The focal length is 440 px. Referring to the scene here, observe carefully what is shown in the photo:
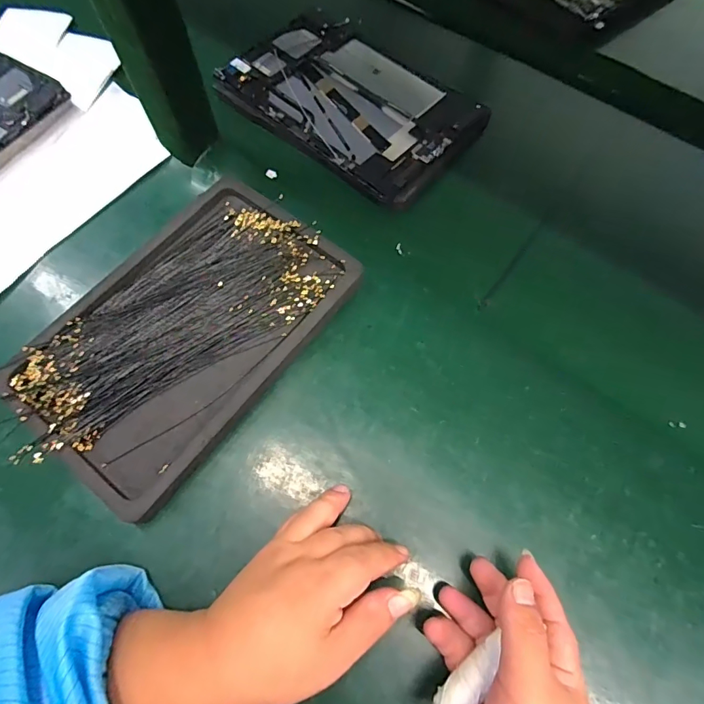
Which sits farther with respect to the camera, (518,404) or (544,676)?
(518,404)

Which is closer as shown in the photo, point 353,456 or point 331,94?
point 353,456

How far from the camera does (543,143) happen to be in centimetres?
74.2

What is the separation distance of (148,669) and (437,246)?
35.4cm

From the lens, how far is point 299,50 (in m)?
0.462

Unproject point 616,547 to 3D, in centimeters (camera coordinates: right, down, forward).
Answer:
(17.6, 13.0, 29.9)

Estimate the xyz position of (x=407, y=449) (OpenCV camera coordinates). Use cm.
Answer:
(4.0, 7.0, 32.1)

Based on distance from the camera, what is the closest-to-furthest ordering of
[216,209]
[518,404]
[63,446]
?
[63,446], [518,404], [216,209]

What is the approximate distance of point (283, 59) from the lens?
456 mm

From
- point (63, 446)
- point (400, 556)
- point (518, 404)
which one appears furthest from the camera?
point (518, 404)

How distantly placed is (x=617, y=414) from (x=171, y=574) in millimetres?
336

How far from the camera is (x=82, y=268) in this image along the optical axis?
37.1 centimetres

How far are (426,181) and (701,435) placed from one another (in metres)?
0.301

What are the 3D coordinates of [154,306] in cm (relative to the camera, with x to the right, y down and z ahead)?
(-15.4, -3.5, 34.0)

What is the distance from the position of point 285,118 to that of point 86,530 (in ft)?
1.274

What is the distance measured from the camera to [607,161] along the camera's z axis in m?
0.699

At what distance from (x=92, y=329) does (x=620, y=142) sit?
0.763 meters

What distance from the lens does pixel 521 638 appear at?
0.735ft

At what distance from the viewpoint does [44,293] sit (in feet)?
1.184

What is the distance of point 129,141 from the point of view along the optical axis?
1.531 ft

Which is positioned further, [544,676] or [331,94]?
[331,94]

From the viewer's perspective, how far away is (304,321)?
1.108 feet

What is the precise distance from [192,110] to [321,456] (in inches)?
11.89
